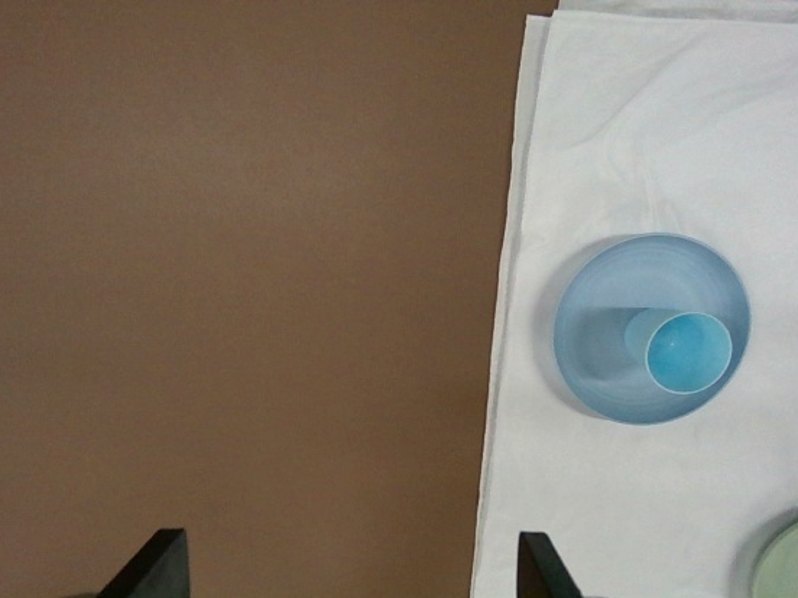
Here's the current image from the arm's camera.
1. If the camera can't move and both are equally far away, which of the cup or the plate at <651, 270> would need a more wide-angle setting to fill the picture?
the plate
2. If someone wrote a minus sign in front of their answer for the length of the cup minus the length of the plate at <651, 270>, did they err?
no
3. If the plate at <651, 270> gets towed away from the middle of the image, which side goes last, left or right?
left
